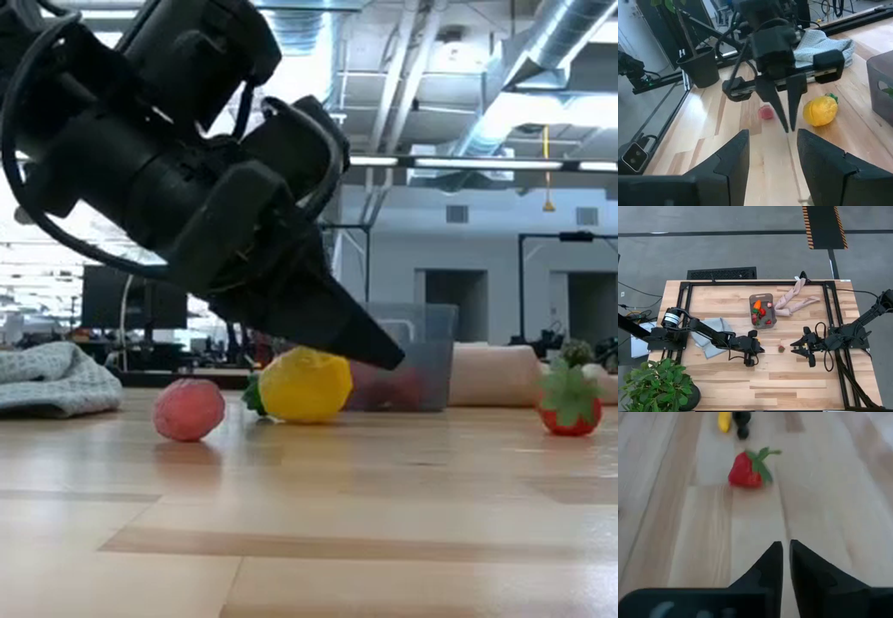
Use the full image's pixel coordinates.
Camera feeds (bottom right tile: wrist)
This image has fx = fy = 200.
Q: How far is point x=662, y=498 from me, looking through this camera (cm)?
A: approx. 18.8 centimetres
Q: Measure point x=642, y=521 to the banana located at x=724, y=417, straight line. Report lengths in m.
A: approx. 0.162 metres
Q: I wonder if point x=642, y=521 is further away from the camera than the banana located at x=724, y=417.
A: nope
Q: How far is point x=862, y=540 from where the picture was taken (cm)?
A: approx. 14.8 centimetres
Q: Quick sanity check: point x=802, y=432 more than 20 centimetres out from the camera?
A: yep
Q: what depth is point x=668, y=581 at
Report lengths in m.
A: approx. 0.140 metres
